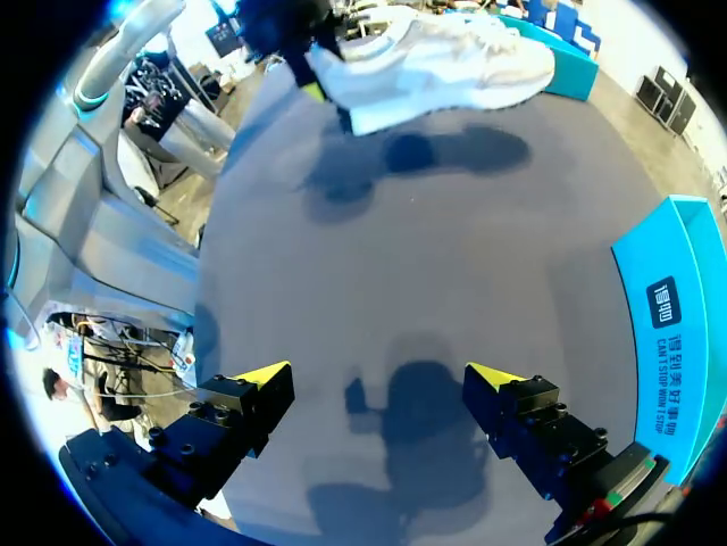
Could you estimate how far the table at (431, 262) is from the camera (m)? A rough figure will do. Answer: 0.26 m
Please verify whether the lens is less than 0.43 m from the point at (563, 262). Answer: yes
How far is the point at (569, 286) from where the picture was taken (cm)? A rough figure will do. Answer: 22 cm
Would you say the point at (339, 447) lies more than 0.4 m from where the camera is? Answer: no
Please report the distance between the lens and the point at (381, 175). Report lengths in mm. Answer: 309 mm
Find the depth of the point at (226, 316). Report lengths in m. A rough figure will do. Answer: 0.29 m
